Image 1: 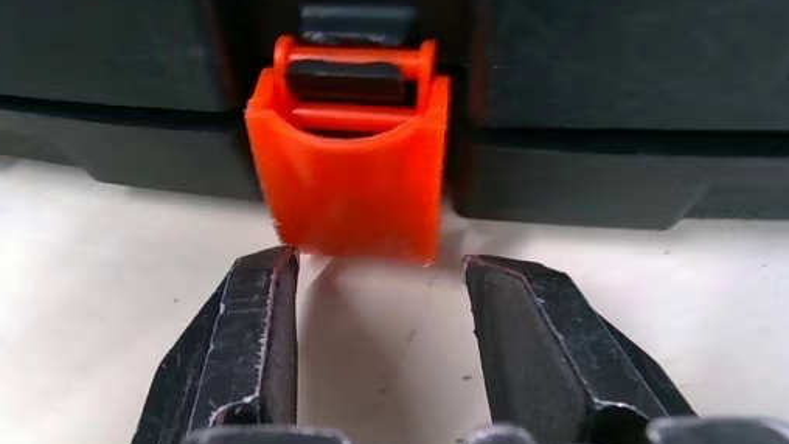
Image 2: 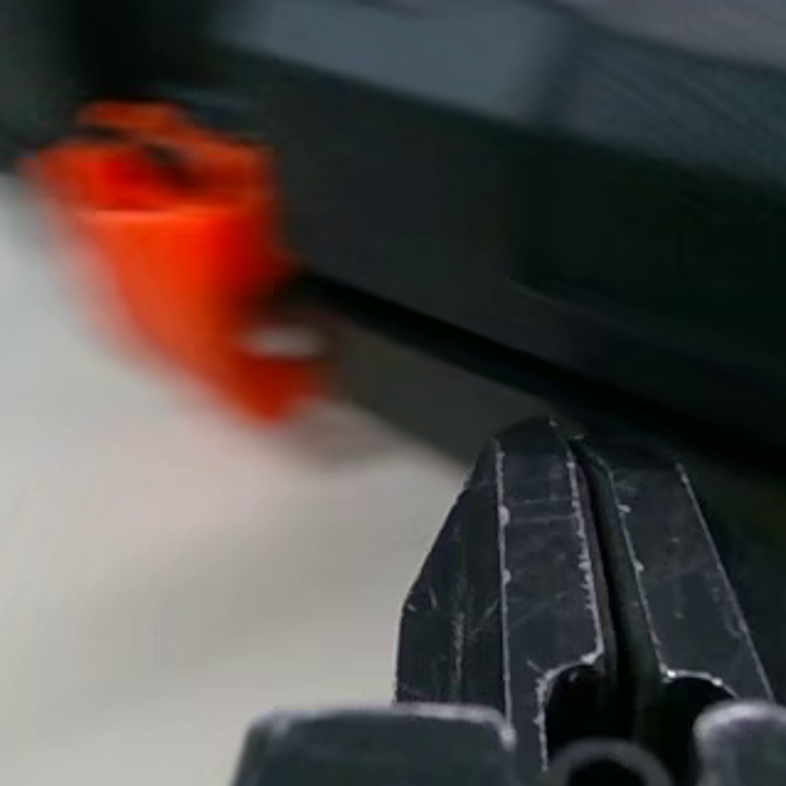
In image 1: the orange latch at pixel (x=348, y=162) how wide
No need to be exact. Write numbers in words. Twenty-seven millimetres.
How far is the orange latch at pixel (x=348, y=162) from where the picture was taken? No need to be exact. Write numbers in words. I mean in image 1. Eighty-three millimetres.
